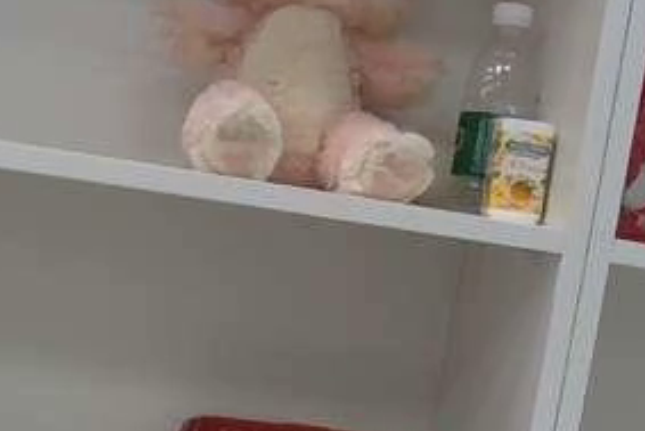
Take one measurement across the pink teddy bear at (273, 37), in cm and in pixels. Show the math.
Real span: about 20.4 cm
Edge pixels: (175, 31), (414, 46)
Apparent span = sqrt((414 - 175)^2 + (46 - 31)^2) = 239 px
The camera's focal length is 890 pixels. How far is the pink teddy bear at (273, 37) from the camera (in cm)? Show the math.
Depth = focal length * real span / apparent span = 890 * 20.4 / 239 = 76.0 cm
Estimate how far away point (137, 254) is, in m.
0.855
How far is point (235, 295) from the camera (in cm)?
87.0
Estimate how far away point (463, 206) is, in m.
0.756
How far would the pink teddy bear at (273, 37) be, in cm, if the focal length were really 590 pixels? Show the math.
Depth = focal length * real span / apparent span = 590 * 20.4 / 239 = 50.4 cm
